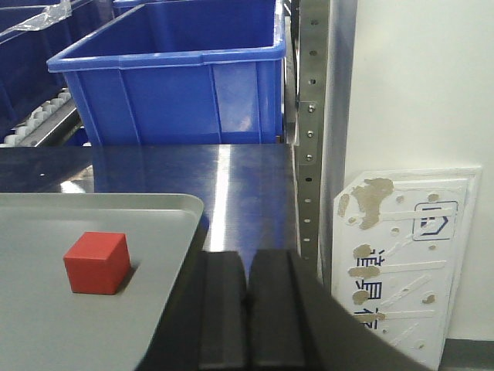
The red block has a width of 5 centimetres.
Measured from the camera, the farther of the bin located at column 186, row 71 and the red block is the bin.
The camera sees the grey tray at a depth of 29 centimetres.
